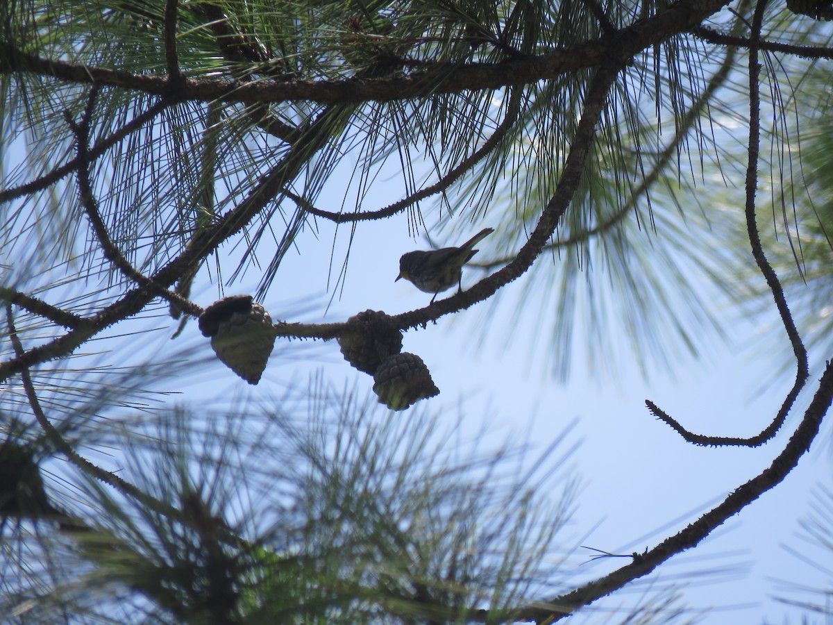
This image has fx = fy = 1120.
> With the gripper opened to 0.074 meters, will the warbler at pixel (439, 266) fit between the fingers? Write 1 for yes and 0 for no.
1
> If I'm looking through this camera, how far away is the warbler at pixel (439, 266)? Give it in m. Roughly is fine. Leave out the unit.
1.3
